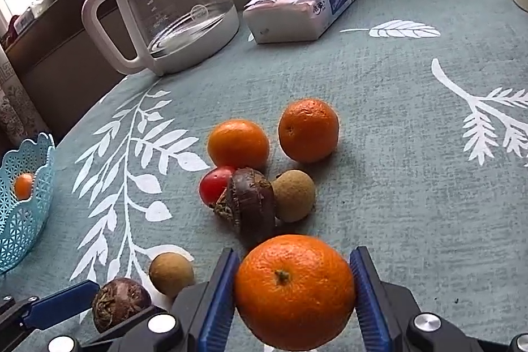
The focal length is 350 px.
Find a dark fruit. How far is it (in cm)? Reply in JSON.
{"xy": [120, 299], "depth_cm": 16.6}
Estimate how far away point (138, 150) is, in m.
0.315
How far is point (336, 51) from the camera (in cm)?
30.6
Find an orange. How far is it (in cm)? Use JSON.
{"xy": [292, 283], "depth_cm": 9.8}
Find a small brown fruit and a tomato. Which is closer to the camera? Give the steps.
Small brown fruit: pixel (296, 191), depth ~ 18.0 cm
Tomato: pixel (214, 181), depth ~ 20.3 cm
Depths: 18.0 < 20.3
Closer to the camera: small brown fruit
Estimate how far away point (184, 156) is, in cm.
27.7
